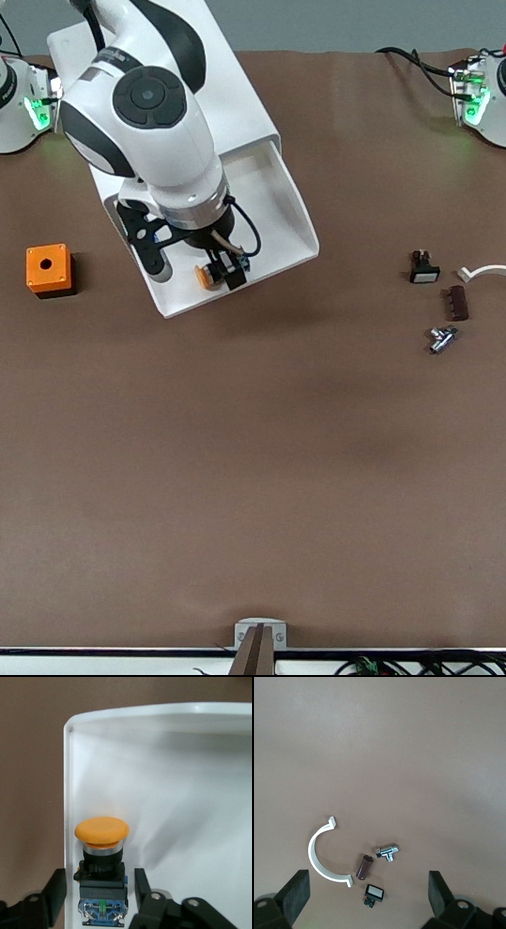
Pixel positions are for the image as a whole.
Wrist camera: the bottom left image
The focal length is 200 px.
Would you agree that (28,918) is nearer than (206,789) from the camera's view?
Yes

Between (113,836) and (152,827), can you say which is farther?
(152,827)

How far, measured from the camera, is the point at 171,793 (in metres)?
0.152

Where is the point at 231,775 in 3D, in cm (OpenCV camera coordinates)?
(7.5, -1.9, 14.9)

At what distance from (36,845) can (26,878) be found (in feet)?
0.269

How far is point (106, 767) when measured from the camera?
14.9 centimetres

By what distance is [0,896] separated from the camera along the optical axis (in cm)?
42.4

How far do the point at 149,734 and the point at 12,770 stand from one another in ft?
1.040

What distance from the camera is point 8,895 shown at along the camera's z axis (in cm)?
42.3

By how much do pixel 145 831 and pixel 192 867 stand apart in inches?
1.98

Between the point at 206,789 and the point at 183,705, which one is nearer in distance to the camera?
the point at 183,705

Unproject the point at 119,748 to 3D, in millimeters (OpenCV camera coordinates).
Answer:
(-5, -39, 145)

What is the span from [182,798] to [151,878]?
0.069m

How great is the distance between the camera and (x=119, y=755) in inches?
5.77

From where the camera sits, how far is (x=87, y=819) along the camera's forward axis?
155mm

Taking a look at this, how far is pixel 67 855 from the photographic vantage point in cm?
16.2

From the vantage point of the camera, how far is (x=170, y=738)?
143 mm
